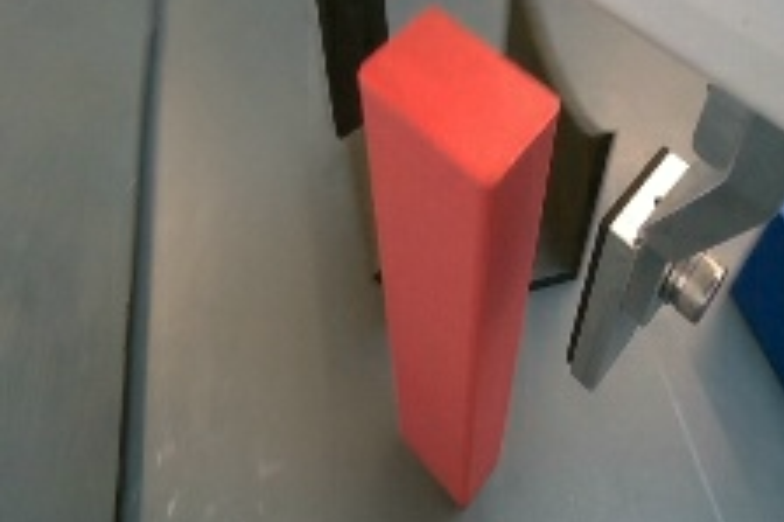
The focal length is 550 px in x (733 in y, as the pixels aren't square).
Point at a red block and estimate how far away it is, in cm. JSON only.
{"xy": [460, 138], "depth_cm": 11.2}
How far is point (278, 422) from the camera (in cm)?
25.2
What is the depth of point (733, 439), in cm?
24.6
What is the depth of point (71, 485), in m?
0.217
